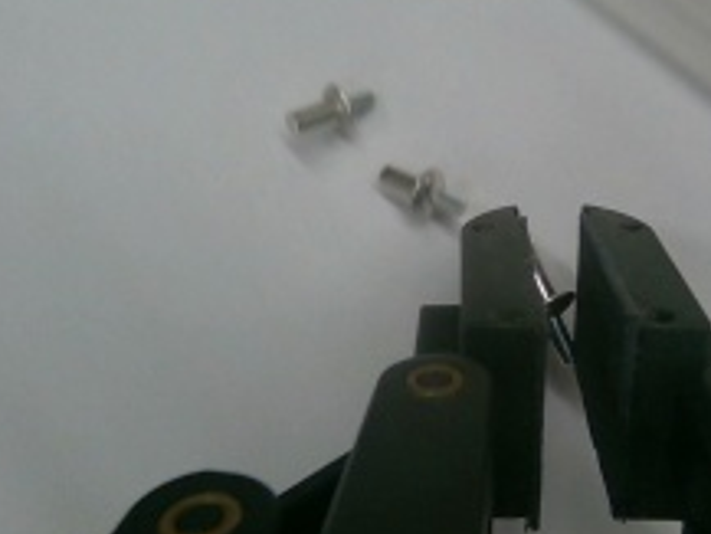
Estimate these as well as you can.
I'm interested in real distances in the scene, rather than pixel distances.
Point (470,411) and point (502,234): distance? 32 mm.
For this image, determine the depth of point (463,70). 132 mm.
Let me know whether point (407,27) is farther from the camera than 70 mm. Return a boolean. True
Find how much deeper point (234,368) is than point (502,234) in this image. 33 mm.
